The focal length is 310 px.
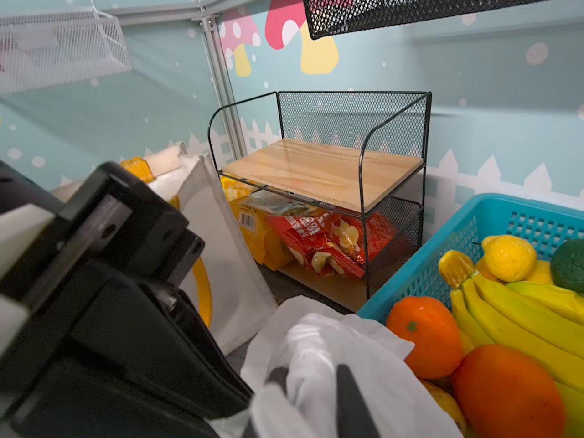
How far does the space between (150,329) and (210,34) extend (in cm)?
85.1

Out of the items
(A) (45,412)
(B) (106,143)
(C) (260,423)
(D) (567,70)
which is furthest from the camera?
(B) (106,143)

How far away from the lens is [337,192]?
37.8 cm

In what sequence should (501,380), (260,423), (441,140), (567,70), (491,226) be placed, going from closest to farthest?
(260,423) < (501,380) < (567,70) < (491,226) < (441,140)

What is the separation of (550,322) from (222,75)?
84.4 cm

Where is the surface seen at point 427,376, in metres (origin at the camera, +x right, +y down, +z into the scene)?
(0.120, 0.129, 0.263)

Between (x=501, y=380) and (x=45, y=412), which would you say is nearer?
(x=45, y=412)

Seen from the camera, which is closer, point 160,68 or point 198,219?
point 198,219

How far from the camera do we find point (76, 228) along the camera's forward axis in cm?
10.7

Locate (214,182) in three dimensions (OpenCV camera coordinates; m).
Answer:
(-0.087, -0.040, 0.356)

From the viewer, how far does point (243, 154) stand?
942mm

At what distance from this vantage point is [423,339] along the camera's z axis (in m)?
0.259

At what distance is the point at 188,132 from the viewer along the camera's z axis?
84.3 cm

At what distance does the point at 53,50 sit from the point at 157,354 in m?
0.656

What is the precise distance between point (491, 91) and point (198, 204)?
0.396 meters

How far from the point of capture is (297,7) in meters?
0.580

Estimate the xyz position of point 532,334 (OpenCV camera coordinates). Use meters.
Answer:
(0.244, 0.110, 0.295)

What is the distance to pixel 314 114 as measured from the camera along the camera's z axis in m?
0.648

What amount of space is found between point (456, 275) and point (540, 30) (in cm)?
27.8

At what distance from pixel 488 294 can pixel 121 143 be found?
0.794m

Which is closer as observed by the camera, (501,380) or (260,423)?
(260,423)

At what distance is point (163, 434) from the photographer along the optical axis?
0.101 meters

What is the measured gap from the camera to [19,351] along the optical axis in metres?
0.092
